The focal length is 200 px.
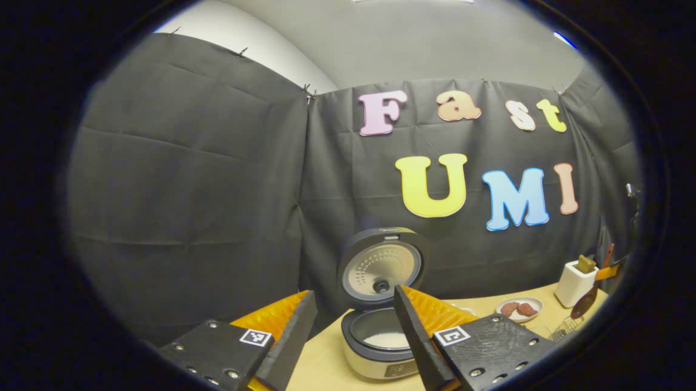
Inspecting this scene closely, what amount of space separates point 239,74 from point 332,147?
2.405 ft

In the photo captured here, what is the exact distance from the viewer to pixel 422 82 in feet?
3.127

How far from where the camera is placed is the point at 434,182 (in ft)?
2.694

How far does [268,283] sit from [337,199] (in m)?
0.586

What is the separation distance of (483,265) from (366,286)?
0.637m

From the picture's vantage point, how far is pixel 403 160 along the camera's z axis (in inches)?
35.01

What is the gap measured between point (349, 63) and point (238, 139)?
230.5 centimetres

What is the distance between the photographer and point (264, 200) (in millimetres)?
845

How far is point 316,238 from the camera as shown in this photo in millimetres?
962

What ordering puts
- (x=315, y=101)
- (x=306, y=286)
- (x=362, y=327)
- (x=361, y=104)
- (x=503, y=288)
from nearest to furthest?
(x=362, y=327), (x=503, y=288), (x=306, y=286), (x=361, y=104), (x=315, y=101)

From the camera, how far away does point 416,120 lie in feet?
3.012

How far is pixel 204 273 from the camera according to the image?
1.737 ft

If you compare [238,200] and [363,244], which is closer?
[363,244]

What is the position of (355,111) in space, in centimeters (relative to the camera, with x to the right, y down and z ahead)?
(4.4, -57.3, 105.6)

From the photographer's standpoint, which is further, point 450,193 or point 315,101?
point 315,101

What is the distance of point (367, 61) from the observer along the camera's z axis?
201.3 cm

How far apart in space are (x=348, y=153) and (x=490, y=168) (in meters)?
0.743

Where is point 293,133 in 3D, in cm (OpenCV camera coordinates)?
(-32.7, -41.8, 106.6)

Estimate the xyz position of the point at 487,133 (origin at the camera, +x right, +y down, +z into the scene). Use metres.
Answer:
(0.719, -0.364, 0.758)

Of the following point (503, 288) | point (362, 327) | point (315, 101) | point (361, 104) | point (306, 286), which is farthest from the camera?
point (315, 101)

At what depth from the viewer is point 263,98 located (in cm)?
88.3

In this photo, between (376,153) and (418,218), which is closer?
(418,218)

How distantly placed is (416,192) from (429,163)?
0.562 feet
